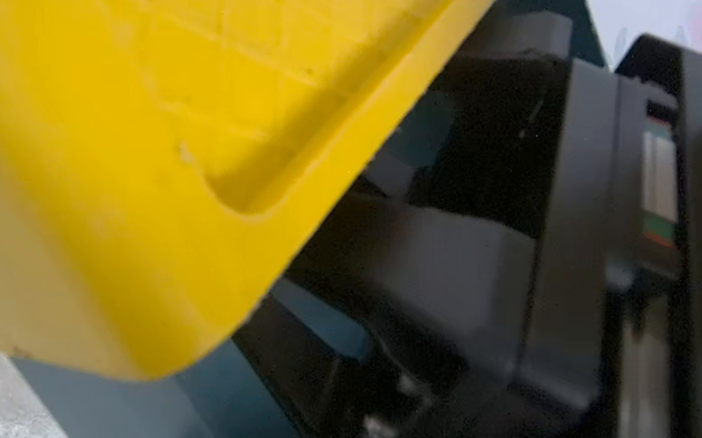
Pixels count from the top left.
Q: I want to know how far point x=227, y=148 is from the camera. [cm]
A: About 6.2 centimetres.
Q: What's the depth to point x=662, y=404 in cm?
A: About 9.2 centimetres.
Q: Compute the norm of the vector from point x=369, y=46 to point x=601, y=150. [cm]
A: About 4.6 centimetres.
Q: How long would a straight line from point x=638, y=413 to point x=227, y=148 be in cm?
A: About 6.5 centimetres.
